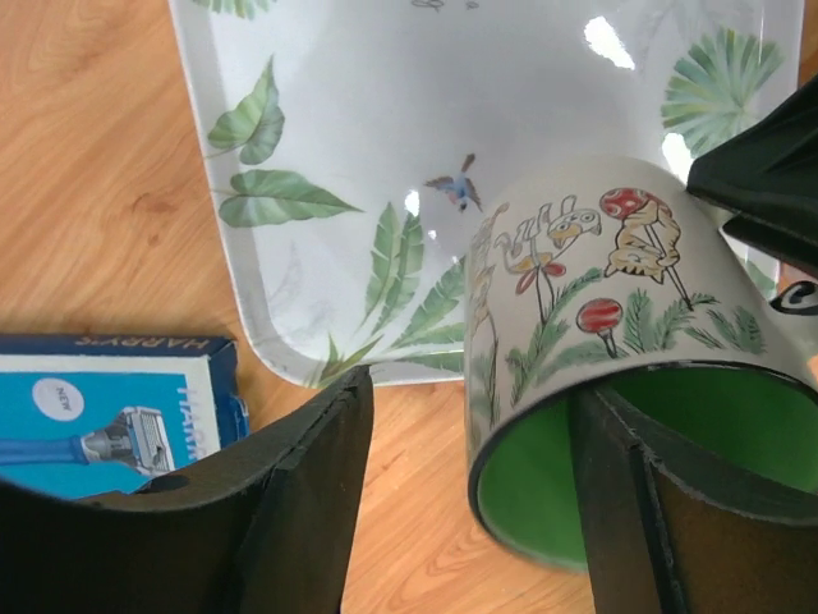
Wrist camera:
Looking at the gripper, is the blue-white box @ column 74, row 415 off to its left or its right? Left.
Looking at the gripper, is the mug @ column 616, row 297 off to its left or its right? Right.
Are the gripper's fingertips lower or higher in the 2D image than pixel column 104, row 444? Higher.
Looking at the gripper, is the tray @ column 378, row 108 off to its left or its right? Left.
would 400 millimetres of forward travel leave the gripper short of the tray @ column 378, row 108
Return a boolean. False
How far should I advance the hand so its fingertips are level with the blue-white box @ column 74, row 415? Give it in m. 0.073 metres.
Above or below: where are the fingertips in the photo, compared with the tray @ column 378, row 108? Below.
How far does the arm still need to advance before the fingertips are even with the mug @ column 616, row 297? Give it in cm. 1.5 centimetres.
